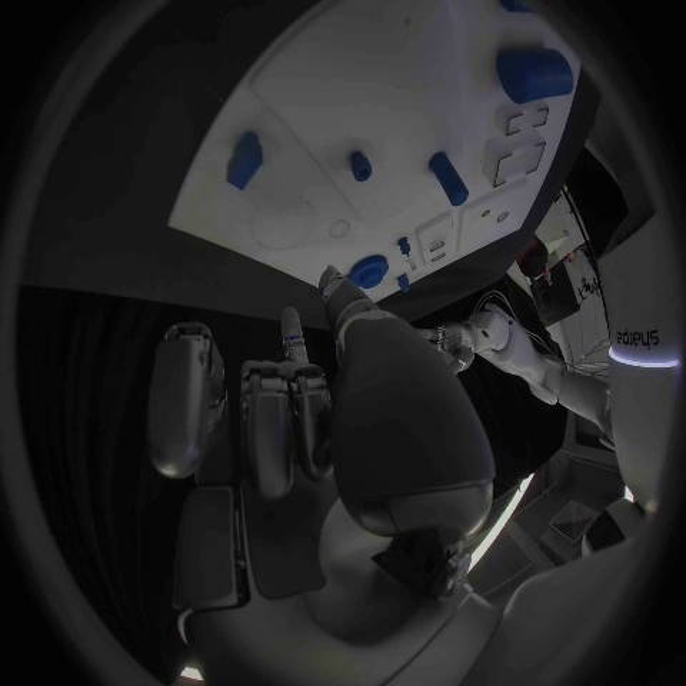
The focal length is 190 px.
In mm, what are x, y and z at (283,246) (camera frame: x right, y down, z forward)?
(-57, -82, 192)

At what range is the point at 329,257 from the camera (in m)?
0.237

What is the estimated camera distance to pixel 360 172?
0.110m

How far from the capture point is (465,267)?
0.390 m

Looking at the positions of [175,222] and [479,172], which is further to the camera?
[479,172]

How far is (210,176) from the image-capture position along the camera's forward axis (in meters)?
0.096

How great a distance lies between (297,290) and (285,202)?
151mm

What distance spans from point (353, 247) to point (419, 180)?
0.110m

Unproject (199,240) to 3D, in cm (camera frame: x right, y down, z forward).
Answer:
(-12.8, -7.6, 14.2)

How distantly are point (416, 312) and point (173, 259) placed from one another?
0.659 metres

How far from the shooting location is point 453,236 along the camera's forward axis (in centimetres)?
25.4

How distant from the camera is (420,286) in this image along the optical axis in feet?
1.398

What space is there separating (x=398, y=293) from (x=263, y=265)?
315 mm

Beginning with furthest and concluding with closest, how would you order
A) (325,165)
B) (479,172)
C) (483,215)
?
(483,215) > (479,172) > (325,165)

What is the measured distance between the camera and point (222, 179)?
0.102 metres

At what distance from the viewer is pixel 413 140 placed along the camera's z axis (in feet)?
0.335

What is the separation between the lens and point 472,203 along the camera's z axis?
0.189m

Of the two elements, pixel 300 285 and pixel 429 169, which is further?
pixel 300 285

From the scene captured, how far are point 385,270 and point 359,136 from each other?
19.5 cm

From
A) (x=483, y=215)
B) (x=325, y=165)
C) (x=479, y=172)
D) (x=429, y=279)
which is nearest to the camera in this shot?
(x=325, y=165)

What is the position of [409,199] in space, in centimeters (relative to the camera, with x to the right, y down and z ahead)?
(6.9, -11.0, 15.8)

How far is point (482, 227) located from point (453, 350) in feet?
0.885

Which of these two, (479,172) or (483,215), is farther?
(483,215)
